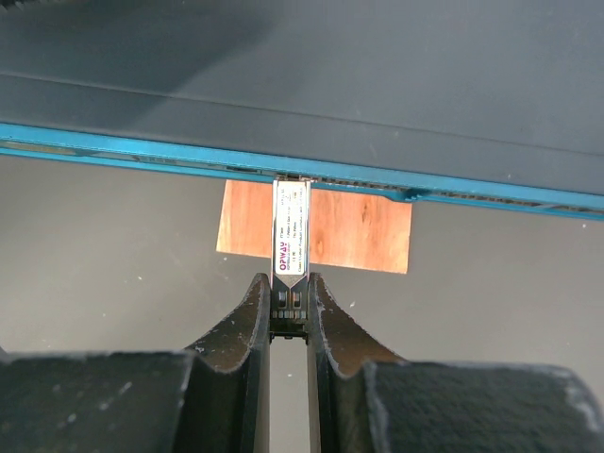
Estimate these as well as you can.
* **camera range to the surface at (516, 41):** 5.6in.
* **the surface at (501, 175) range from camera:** 5.4in.
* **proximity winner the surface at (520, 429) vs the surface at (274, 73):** The surface at (520, 429).
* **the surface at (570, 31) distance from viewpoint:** 5.7in.
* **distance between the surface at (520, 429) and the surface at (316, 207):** 15.7in.
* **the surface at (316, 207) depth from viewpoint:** 16.8in.
